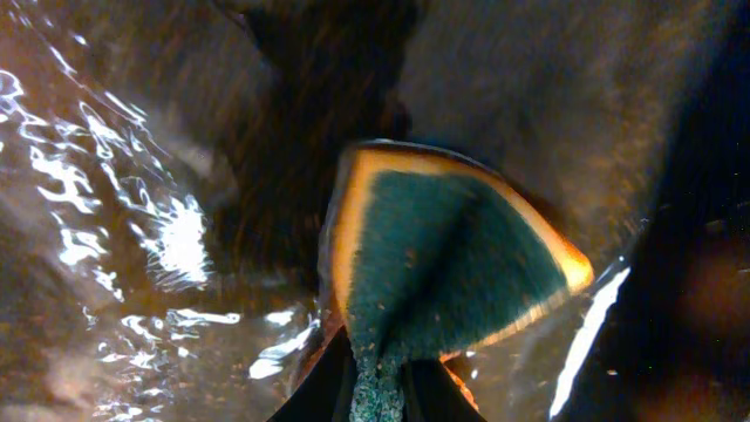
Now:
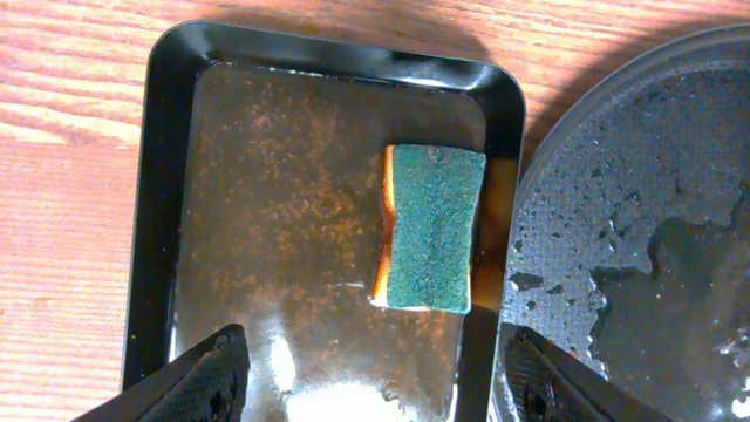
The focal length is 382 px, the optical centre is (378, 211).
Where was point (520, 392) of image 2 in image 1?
on the gripper
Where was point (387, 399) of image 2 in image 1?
out of view
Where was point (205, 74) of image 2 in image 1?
out of view
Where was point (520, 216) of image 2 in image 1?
out of view
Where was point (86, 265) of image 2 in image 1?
out of view
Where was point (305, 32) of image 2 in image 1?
out of view
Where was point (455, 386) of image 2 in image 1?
out of view
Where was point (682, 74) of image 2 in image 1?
out of view
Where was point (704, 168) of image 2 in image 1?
out of view
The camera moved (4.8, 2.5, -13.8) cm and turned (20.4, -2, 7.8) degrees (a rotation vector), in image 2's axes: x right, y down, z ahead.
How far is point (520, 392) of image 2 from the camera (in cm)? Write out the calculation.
Match in image 1: it moves with the camera, so can't triangulate
Depth by eye ≈ 8.9 cm
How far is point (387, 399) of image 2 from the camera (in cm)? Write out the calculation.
Match in image 1: out of view, so can't triangulate
Depth by eye ≈ 23.1 cm
